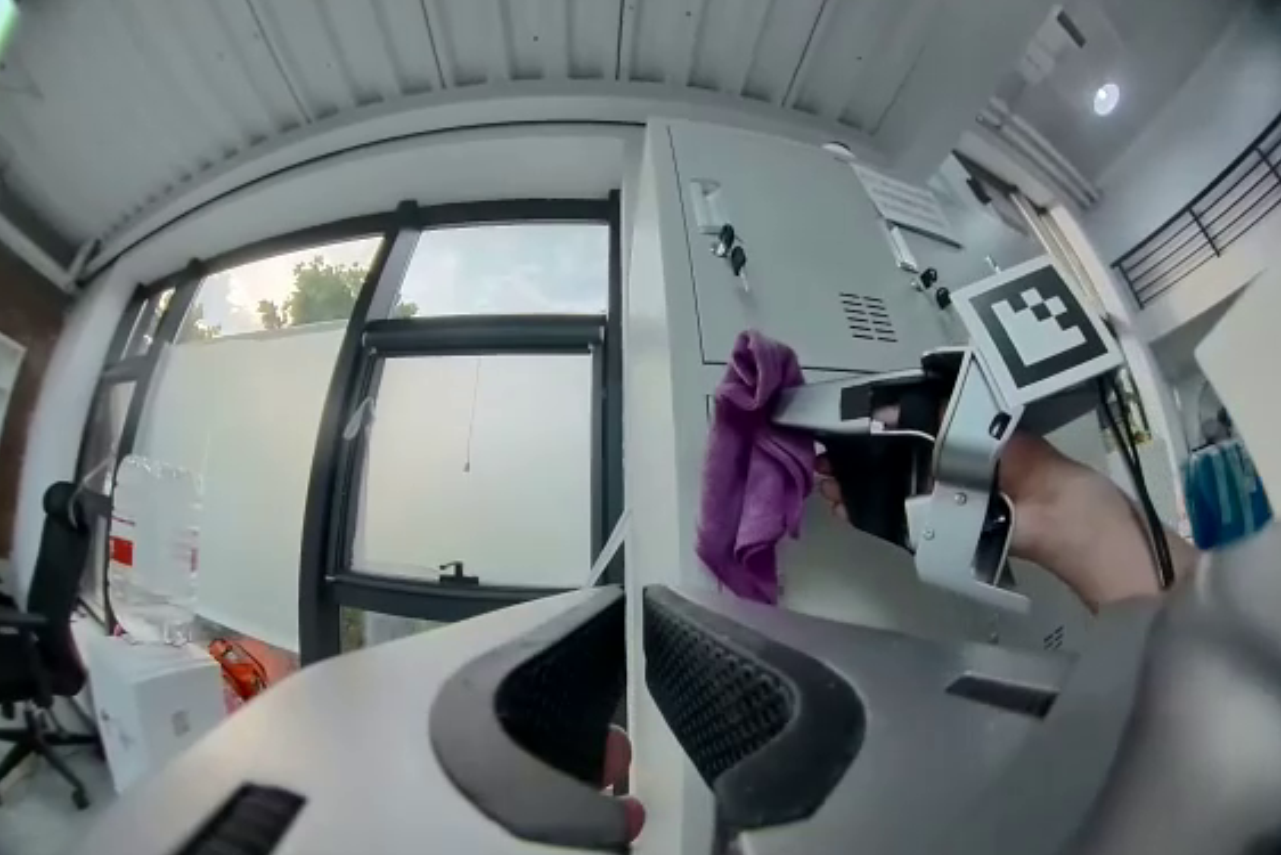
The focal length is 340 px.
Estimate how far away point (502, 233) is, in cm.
132.6
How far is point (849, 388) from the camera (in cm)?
17.0
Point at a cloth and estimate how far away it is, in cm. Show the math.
Location: (755, 468)
Opposite edges: (706, 460), (814, 474)
Apparent size = √((814 − 706)² + (474 − 460)²) = 109 px
Physical size ≈ 6.9 cm
Distance = focal length × physical size ÷ apparent size = 340 × 6.9 ÷ 109 = 21.5 cm
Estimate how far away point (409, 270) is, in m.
1.238
